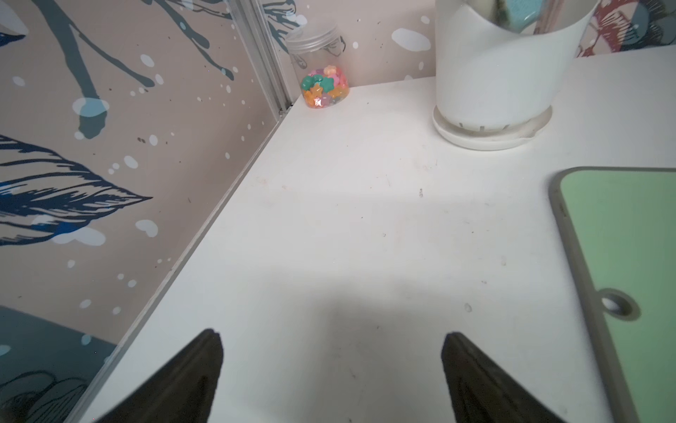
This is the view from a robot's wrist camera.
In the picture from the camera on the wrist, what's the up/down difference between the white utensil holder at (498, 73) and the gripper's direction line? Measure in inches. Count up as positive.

+3.7

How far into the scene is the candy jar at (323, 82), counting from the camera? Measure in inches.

15.9

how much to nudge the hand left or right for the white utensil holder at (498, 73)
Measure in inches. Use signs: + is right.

+5.5

